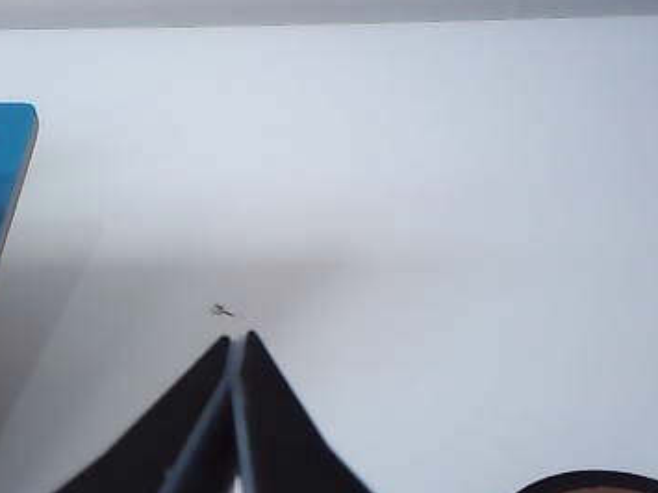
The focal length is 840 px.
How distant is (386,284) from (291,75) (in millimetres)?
196

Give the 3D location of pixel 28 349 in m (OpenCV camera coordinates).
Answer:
(-0.102, 0.035, 0.284)

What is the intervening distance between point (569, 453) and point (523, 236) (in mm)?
106

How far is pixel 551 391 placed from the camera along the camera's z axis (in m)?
0.26

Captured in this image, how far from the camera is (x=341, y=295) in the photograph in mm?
304

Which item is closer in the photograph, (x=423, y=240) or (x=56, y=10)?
(x=423, y=240)

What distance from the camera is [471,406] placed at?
0.26 m

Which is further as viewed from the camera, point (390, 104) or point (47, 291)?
point (390, 104)

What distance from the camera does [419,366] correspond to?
0.900 ft

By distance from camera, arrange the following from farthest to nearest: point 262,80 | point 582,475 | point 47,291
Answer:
1. point 262,80
2. point 47,291
3. point 582,475

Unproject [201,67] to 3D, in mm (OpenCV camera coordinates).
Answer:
(-74, -103, 479)

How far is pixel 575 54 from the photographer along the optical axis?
1.551 feet

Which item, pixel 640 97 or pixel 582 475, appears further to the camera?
pixel 640 97

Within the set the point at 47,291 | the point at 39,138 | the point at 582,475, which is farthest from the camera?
the point at 39,138

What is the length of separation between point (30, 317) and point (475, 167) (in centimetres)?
19.7

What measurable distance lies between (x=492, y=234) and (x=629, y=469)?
0.377 ft

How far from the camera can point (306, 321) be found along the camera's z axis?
29.3cm

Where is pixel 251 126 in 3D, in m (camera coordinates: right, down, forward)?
(-0.039, -0.059, 0.414)

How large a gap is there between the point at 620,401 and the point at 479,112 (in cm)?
19.4

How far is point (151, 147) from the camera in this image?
402mm

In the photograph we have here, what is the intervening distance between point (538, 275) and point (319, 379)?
3.71 inches

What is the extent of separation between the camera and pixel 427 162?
1.248ft

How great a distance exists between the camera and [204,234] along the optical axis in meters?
0.34
